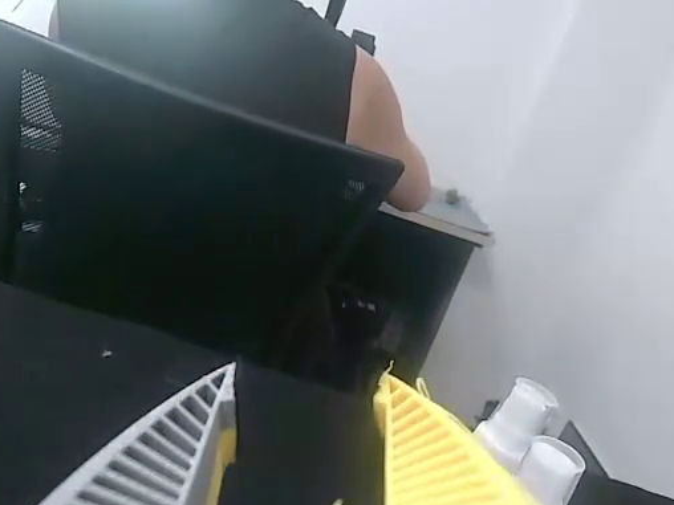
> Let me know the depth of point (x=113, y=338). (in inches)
About 17.4 in from the camera.
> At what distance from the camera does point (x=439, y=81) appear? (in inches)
That's 65.2 in.
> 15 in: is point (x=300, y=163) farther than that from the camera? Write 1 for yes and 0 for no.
1
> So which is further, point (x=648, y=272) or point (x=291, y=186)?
Point (x=648, y=272), it's more distant.
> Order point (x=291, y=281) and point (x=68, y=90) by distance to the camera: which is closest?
Point (x=68, y=90), by the look of it.
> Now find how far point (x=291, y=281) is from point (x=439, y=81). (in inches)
It's about 43.6 in.
